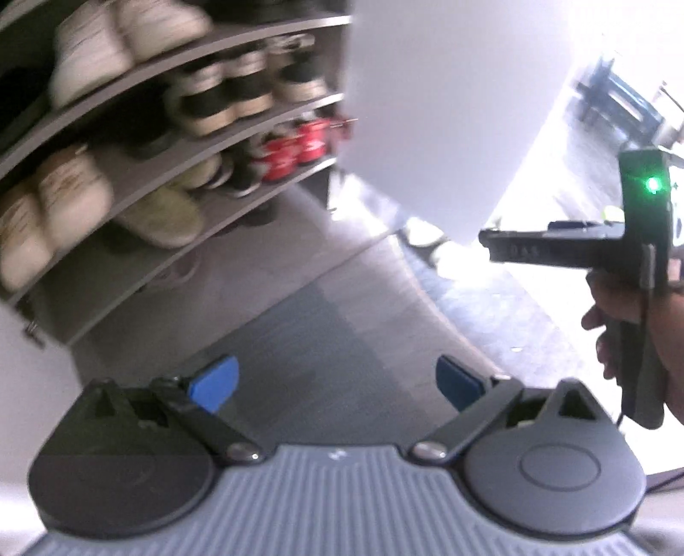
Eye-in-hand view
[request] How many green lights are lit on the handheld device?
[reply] There is one green light lit.
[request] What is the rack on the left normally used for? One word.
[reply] Storage
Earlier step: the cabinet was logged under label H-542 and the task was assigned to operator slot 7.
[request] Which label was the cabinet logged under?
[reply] H-542
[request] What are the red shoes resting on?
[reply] A cabinet shelf
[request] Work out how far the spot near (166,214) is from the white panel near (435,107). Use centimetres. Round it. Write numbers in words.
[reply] fifty-one centimetres
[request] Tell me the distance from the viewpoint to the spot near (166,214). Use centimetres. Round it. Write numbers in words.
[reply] fifty-two centimetres
